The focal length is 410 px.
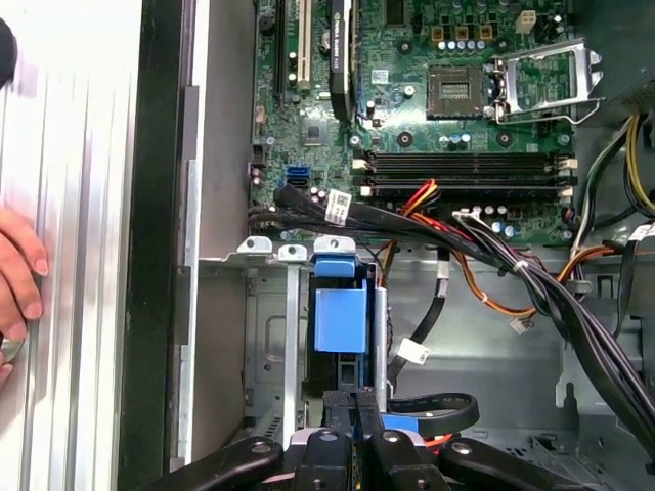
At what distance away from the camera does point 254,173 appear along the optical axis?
0.313 metres

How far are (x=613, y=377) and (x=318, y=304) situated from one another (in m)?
0.145

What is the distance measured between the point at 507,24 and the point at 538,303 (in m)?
0.220

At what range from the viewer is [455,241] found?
0.808 feet

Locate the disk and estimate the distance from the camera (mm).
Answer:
[338, 318], 169 mm

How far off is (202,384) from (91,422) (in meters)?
0.185

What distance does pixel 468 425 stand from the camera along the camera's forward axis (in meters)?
0.170

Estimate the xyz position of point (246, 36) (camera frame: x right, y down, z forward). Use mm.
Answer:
(-60, -162, 306)

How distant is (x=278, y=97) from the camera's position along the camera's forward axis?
0.318 metres

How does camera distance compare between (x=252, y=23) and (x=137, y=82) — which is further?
(x=252, y=23)

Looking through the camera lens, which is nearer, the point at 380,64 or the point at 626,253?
the point at 626,253

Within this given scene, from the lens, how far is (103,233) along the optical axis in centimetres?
34.8

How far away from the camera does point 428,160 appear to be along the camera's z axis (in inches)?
11.93

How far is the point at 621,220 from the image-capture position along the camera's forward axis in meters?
0.303

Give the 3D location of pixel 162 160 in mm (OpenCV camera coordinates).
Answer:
(-66, -36, 163)

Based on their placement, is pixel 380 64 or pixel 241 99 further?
pixel 380 64

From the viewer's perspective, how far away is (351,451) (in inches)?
4.24

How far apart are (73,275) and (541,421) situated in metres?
0.400
